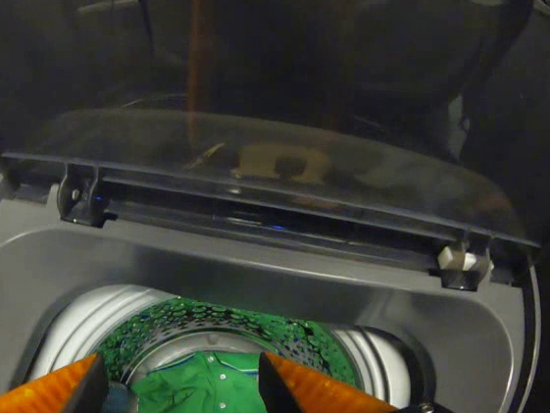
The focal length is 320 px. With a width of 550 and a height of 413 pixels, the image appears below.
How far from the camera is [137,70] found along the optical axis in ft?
0.432

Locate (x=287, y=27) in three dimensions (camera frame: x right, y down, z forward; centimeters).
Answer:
(1.1, -8.3, 11.3)

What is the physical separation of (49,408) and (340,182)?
6.98 inches

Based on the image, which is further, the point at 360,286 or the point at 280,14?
the point at 360,286

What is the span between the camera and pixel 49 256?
17.5 centimetres

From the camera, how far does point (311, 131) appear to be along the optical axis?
0.498 ft

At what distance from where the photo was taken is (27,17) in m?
0.098

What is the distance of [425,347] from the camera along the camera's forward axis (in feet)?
0.617

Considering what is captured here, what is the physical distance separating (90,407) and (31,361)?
0.118 m

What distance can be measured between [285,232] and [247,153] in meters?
0.057

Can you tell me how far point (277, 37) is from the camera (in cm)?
11.7

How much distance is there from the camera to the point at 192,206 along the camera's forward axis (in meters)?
0.188

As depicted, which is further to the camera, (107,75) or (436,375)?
(436,375)

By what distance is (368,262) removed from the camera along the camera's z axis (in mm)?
180

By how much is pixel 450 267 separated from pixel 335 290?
79 mm

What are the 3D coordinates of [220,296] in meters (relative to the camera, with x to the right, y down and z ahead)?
(-0.033, 0.065, 0.194)

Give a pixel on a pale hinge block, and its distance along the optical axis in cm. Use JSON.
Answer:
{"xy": [463, 263], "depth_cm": 17.9}

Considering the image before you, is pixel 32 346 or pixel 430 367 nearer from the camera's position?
pixel 32 346

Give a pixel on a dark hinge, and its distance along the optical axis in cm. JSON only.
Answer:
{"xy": [80, 196], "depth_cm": 17.5}

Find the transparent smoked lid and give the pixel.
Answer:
(260, 59)
